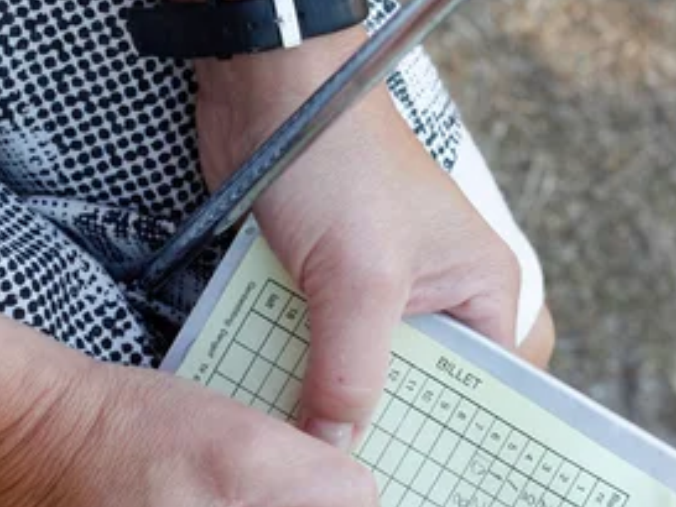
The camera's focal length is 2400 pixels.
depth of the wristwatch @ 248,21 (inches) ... 27
